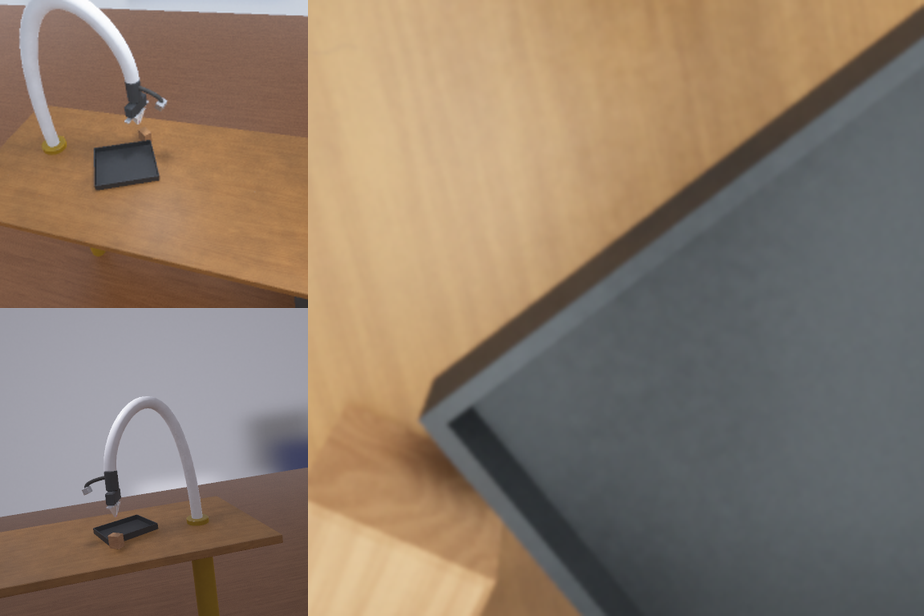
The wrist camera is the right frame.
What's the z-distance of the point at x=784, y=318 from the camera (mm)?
199 mm
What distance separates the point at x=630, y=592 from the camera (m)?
0.208 m
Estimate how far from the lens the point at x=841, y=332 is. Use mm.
200 mm
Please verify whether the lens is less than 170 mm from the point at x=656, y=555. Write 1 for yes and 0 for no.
0
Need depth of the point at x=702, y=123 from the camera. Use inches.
7.7 in
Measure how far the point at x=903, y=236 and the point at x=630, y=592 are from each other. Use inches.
3.0 in
